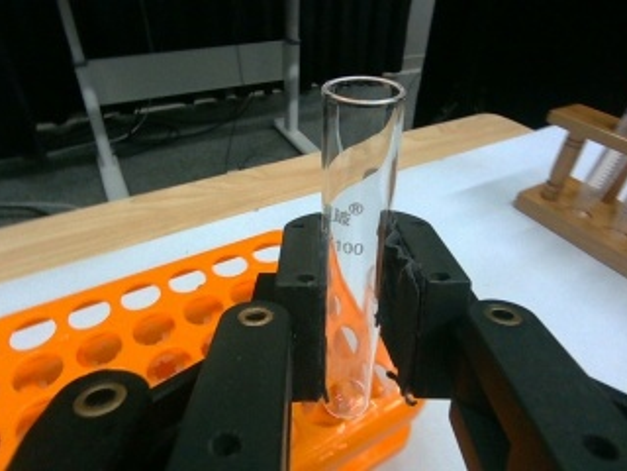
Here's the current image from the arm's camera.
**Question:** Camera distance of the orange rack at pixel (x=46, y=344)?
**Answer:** ~17.5 cm

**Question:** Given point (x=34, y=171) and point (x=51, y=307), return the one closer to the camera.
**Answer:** point (x=51, y=307)

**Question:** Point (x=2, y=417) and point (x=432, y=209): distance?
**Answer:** ~30.3 cm

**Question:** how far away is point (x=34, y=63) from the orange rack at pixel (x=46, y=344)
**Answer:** ~193.0 cm

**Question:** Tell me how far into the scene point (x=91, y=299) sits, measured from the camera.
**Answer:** ~19.5 cm

